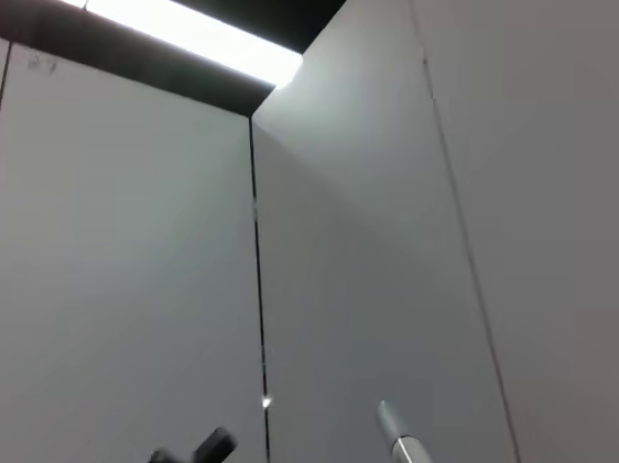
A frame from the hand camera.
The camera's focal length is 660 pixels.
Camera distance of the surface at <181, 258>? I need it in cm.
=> Approx. 95.8 cm.
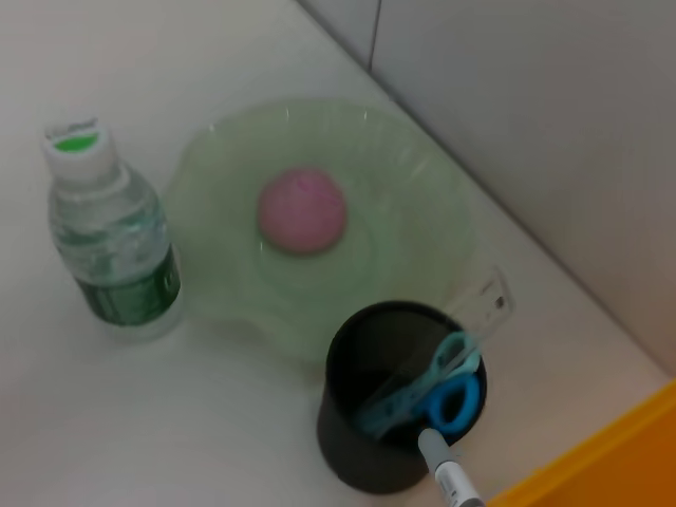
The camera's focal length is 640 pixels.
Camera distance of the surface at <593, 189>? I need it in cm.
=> Approx. 44.3 cm.
